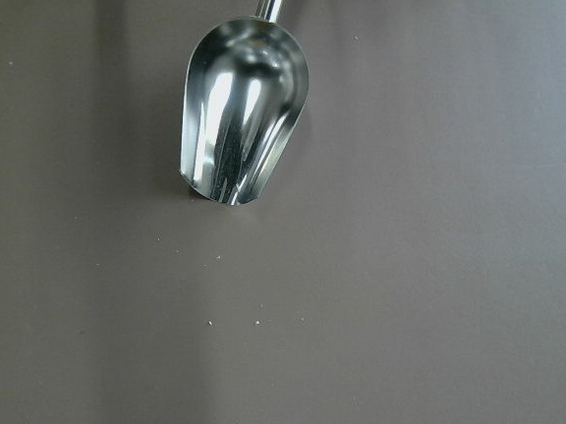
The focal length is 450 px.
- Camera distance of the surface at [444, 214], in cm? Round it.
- 39 centimeters
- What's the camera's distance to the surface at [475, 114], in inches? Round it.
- 16 inches
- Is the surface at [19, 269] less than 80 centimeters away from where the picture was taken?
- yes
